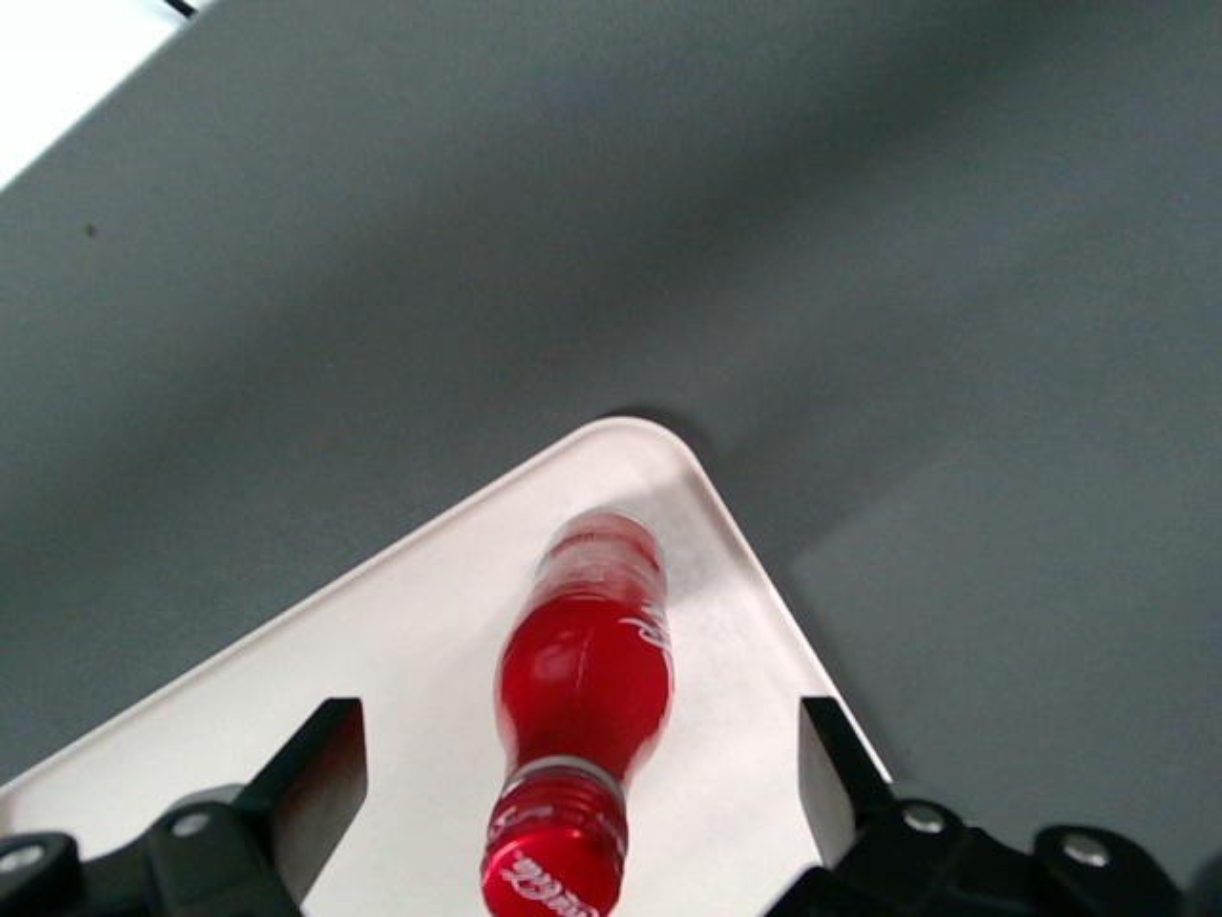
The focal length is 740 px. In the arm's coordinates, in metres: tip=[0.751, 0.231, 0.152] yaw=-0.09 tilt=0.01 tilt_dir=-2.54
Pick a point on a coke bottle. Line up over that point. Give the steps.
Coke bottle: pixel (581, 700)
Where the gripper would land: (583, 652)
Error right in the picture ≈ 0.000 m
Error up in the picture ≈ -0.008 m
Picture right, in the arm's axes = (cos(yaw), sin(yaw)) = (cos(-0.09), sin(-0.09)) = (0.996, -0.090)
Picture up, in the arm's axes = (-sin(yaw), cos(yaw)) = (0.090, 0.996)
Move = error right × picture right + error up × picture up = 0.000 × (0.996, -0.090) + (-0.008) × (0.090, 0.996) = (-0.001, -0.008) m
Goal = tip + move = (0.751, 0.231) + (-0.001, -0.008) = (0.750, 0.223) m
Length of the move = √((-0.001)² + (-0.008)²) = 0.008 m
Lined up before moving (within 0.02 m)? 0.008 < 0.02, so yes
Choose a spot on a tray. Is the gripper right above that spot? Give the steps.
Tray: pixel (424, 726)
Where the gripper would land: (583, 652)
Error right in the picture ≈ -0.081 m
Error up in the picture ≈ -0.086 m
Picture right, in the arm's axes = (cos(yaw), sin(yaw)) = (cos(-0.09), sin(-0.09)) = (0.996, -0.090)
Picture up, in the arm's axes = (-sin(yaw), cos(yaw)) = (0.090, 0.996)
Move = error right × picture right + error up × picture up = -0.081 × (0.996, -0.090) + (-0.086) × (0.090, 0.996) = (-0.088, -0.078) m
Goal = tip + move = (0.751, 0.231) + (-0.088, -0.078) = (0.663, 0.153) m
Length of the move = √((-0.088)² + (-0.078)²) = 0.118 m
Lined up (within 0.02 m)? 0.118 ≥ 0.02, so no
